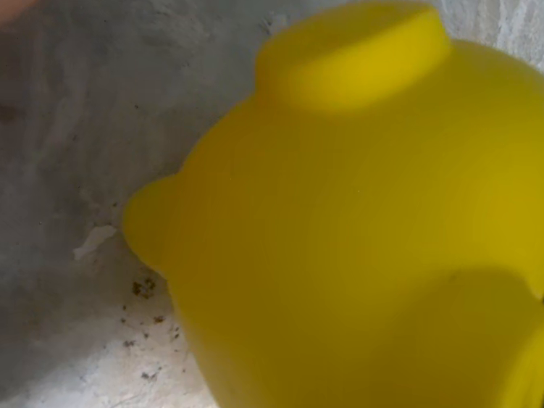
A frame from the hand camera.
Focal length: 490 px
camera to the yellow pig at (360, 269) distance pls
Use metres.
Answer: 0.080 m
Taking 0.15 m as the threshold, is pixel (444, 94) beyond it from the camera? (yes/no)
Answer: no
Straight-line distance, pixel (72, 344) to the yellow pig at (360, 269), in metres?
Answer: 0.088 m
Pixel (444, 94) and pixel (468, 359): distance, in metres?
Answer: 0.046 m
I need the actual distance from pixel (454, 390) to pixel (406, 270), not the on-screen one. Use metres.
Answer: 0.019 m
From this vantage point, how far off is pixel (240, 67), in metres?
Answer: 0.158 m
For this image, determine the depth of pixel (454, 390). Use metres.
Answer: 0.068 m
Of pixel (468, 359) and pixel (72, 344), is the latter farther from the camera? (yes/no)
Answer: yes
